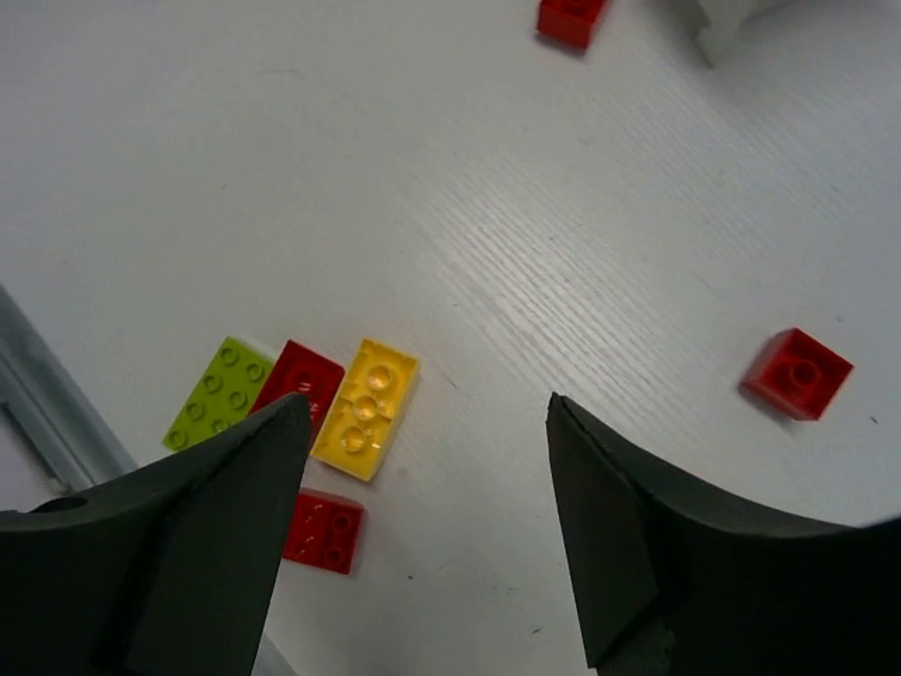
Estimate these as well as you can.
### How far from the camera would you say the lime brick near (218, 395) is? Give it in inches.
10.9

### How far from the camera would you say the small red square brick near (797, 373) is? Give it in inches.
10.3

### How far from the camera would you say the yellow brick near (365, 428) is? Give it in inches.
10.5

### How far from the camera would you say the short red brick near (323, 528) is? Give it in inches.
10.4

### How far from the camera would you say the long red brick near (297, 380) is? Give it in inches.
10.8

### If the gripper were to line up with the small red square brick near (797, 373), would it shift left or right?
right

